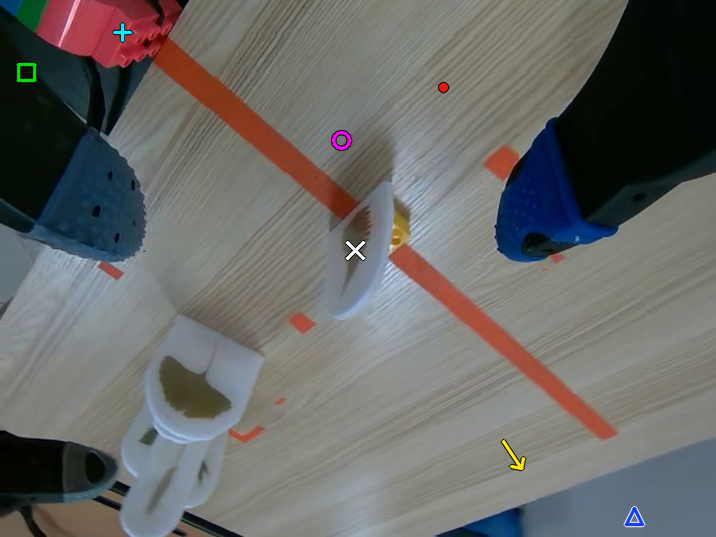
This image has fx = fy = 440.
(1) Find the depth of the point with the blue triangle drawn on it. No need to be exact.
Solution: 48 in
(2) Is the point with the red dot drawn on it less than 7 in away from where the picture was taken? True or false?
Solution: False
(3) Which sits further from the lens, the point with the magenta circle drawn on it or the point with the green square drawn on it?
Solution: The point with the magenta circle drawn on it
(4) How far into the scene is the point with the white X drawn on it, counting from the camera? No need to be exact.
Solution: 11 in
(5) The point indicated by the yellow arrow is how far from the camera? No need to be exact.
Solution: 20 in
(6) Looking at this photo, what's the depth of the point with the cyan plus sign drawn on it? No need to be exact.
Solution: 9 in
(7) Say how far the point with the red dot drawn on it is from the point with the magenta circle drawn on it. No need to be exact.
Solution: 3 in
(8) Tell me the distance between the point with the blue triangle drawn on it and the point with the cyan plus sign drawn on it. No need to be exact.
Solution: 62 in
